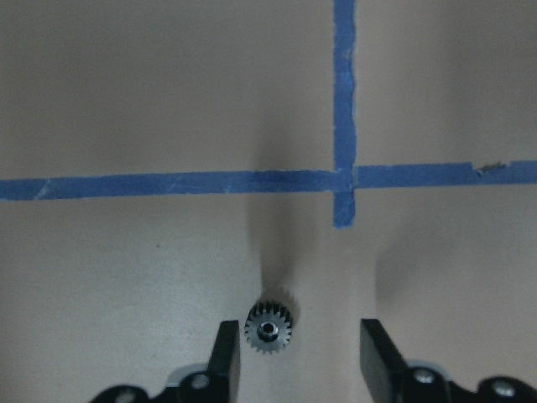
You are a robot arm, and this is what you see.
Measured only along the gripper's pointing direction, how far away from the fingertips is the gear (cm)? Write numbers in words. two centimetres
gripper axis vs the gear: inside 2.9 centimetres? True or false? true
